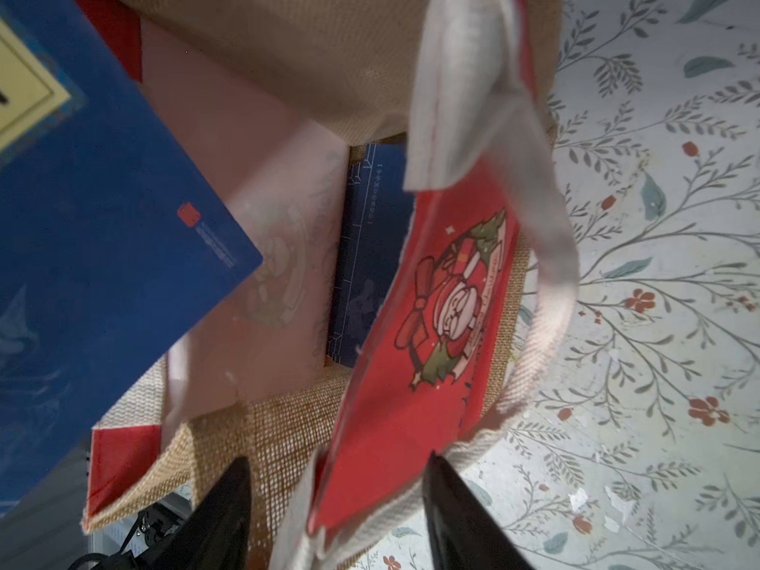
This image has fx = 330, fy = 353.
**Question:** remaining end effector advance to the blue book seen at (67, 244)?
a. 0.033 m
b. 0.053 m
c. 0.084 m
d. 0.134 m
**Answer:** a

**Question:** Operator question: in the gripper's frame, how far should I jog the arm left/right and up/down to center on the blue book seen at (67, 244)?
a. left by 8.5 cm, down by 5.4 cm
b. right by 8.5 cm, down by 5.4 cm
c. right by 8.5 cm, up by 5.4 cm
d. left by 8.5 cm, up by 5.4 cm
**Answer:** d

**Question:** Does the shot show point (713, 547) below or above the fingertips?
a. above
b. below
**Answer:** b

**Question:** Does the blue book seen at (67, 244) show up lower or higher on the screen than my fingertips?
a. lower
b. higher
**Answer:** b

